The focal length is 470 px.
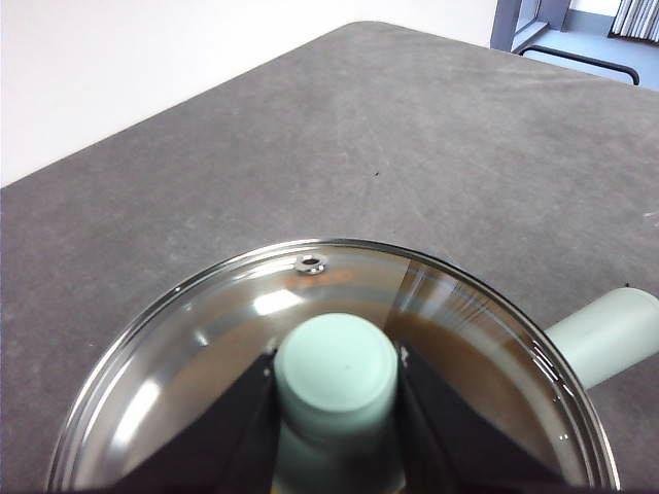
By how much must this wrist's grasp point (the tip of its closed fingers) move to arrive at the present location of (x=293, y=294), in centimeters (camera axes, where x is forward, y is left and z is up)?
(5.9, 1.8, 1.1)

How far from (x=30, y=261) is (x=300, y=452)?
1.263 ft

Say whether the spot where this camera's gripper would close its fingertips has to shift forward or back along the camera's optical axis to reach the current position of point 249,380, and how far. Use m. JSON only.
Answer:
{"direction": "back", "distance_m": 0.024}

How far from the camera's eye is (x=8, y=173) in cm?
47.4

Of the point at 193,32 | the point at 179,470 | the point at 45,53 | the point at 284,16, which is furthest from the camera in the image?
the point at 284,16

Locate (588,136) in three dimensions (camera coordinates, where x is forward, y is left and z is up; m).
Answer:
(0.534, -0.285, 0.126)

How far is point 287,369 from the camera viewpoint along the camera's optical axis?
10.9 centimetres

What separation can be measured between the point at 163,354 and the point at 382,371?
0.09 m

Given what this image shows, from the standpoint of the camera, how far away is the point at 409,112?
22.71 inches

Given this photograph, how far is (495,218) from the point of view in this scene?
43.4 cm

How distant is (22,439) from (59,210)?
233mm

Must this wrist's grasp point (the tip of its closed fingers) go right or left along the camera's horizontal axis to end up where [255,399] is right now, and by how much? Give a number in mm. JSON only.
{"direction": "left", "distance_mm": 17}

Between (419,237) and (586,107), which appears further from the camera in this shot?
(586,107)

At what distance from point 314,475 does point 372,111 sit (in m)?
0.52

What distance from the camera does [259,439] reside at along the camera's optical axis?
8.9 centimetres

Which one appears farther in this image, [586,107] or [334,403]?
[586,107]

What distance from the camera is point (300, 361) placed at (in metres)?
0.11

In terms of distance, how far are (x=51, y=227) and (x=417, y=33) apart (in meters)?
0.61

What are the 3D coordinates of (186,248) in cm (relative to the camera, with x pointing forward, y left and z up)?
(40.9, 13.1, -0.1)

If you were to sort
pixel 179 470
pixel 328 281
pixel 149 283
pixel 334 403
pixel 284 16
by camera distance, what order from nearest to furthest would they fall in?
pixel 179 470 → pixel 334 403 → pixel 328 281 → pixel 149 283 → pixel 284 16

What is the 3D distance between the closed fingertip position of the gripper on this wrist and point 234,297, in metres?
0.07

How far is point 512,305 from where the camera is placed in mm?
174

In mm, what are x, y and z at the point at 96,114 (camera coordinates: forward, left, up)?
(519, 266, 147)

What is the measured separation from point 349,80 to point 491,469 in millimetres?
630

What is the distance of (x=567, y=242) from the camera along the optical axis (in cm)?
41.0

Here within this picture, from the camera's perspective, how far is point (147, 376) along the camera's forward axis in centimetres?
16.2

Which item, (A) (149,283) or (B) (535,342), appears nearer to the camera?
(B) (535,342)
